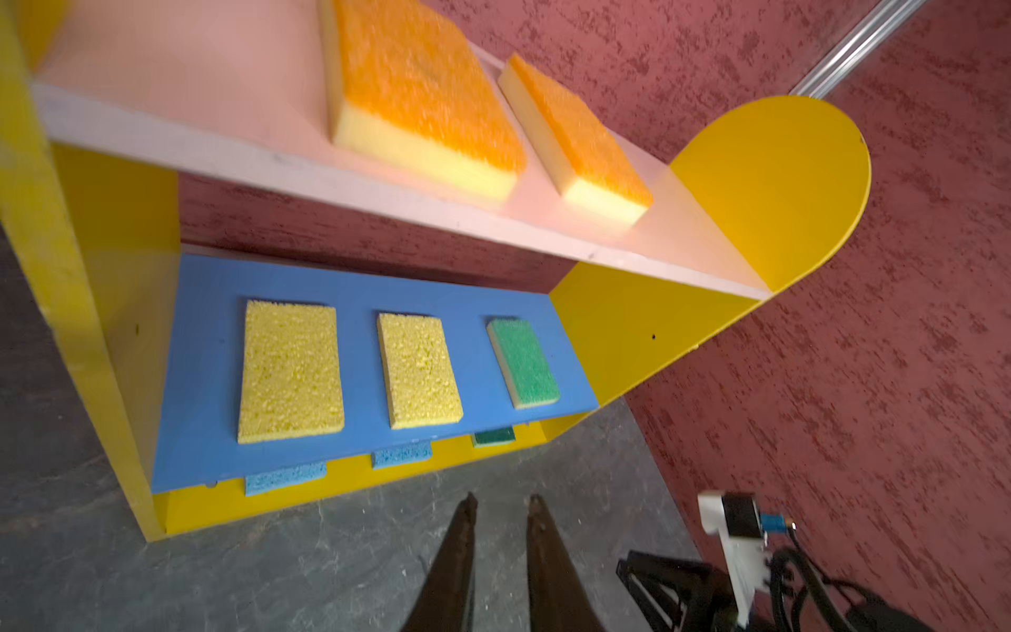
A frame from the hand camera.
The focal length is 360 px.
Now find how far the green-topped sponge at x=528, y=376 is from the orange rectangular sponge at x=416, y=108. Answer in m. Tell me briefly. Straight line: 0.377 m.
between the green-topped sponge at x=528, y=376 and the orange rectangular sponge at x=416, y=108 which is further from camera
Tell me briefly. The green-topped sponge, by depth.
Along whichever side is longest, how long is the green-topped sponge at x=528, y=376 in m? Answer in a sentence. That's around 0.118 m.
